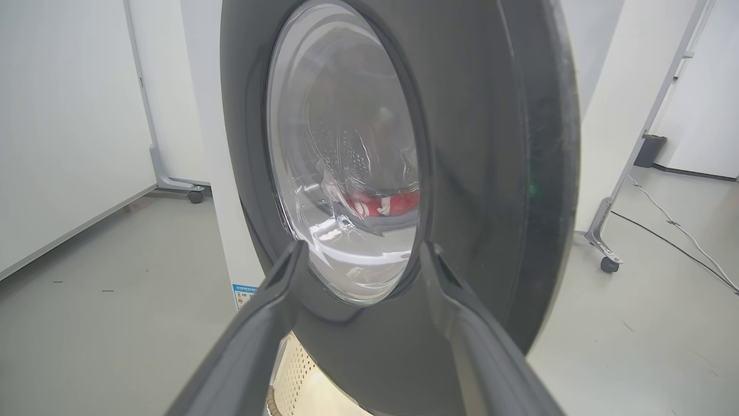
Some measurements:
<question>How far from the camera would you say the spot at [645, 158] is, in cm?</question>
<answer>258.4</answer>
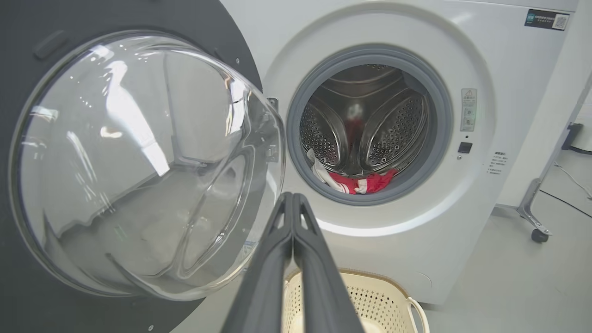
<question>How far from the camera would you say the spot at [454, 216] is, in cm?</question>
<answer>48.2</answer>
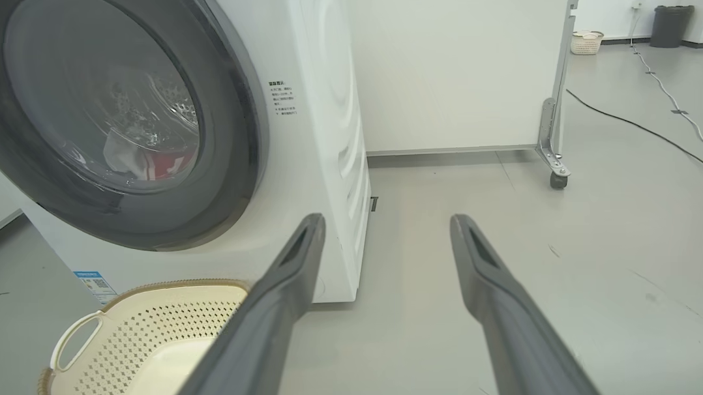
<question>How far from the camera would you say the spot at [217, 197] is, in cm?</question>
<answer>48.9</answer>
